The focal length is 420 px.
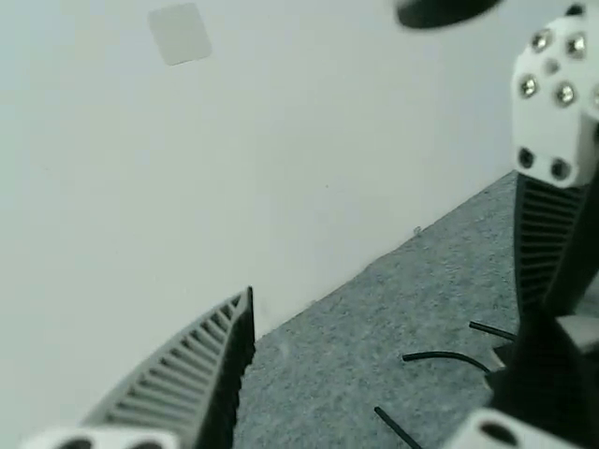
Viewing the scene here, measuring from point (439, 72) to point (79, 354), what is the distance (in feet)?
1.787

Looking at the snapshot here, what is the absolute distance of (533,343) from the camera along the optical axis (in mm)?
97

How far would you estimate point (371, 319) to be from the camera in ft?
1.402

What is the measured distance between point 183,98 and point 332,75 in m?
0.177

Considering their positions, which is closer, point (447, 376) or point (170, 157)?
point (447, 376)

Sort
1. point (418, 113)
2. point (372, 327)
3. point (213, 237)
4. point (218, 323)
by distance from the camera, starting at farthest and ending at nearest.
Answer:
point (418, 113) → point (213, 237) → point (372, 327) → point (218, 323)

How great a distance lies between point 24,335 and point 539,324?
47.6 cm

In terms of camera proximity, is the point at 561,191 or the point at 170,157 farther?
the point at 170,157

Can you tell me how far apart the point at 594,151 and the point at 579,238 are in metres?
0.025

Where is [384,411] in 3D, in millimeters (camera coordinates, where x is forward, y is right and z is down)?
(320, 66, 141)

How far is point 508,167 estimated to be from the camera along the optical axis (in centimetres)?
62.5

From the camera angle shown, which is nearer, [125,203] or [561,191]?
[561,191]

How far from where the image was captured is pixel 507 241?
0.442m

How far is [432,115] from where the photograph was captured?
559 mm

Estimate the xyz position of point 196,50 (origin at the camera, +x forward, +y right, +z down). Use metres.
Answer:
(0.451, -0.107, -0.184)

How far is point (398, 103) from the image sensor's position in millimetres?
539

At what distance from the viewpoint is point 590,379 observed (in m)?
0.084

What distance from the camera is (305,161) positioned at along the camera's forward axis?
0.511 m

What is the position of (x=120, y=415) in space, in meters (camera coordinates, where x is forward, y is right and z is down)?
(0.076, -0.032, 0.034)

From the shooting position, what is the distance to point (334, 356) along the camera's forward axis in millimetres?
399

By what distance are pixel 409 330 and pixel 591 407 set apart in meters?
0.320

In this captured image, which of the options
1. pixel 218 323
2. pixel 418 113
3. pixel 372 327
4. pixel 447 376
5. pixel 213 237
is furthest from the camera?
pixel 418 113

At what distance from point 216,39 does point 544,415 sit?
1.527 feet
